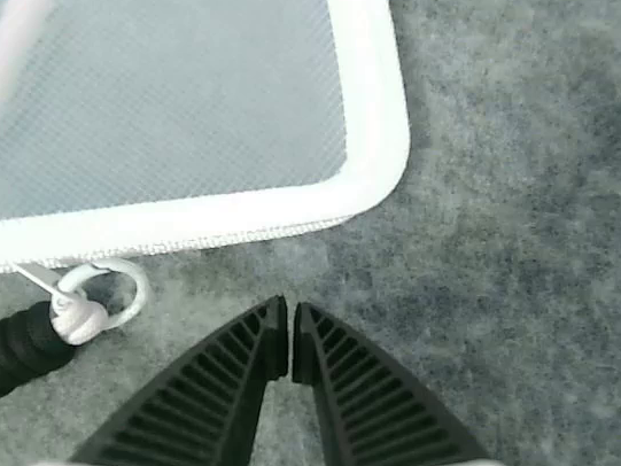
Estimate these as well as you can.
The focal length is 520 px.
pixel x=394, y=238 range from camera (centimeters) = 17.4
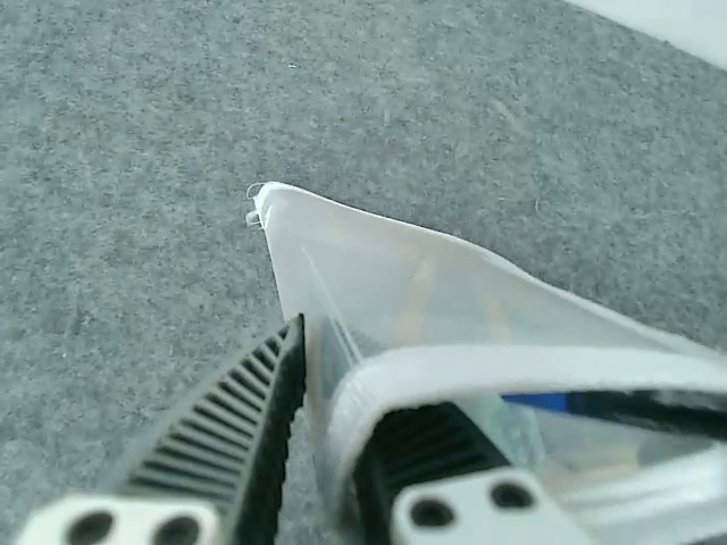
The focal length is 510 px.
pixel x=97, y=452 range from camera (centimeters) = 24.3
